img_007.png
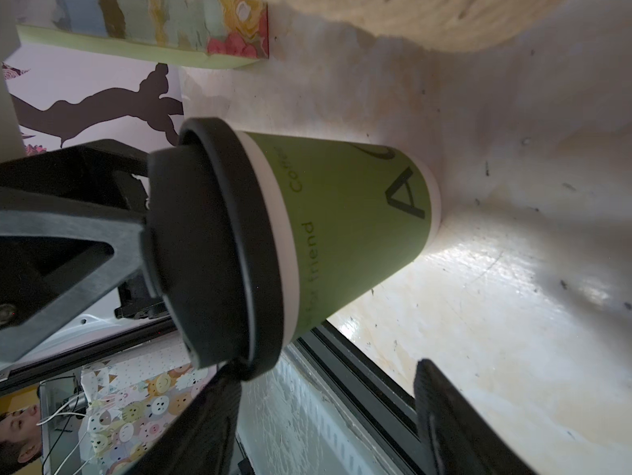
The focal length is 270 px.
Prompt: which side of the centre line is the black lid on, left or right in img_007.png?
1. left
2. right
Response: 1.

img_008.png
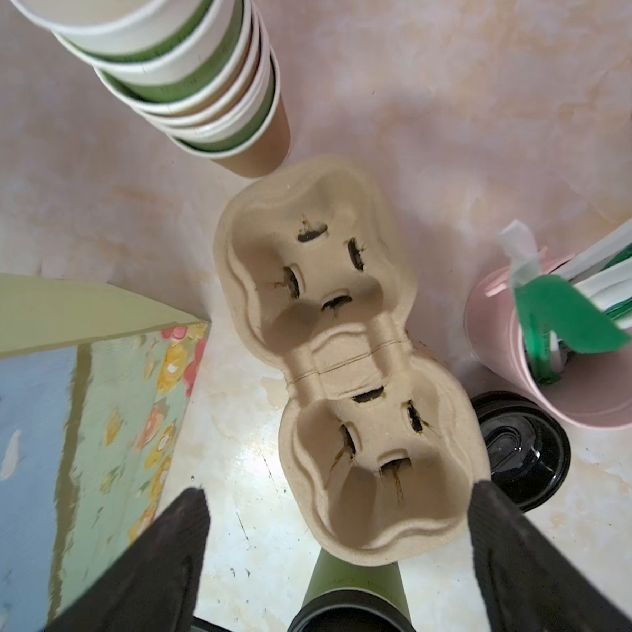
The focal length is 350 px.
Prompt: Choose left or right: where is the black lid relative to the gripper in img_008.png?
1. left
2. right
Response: 2.

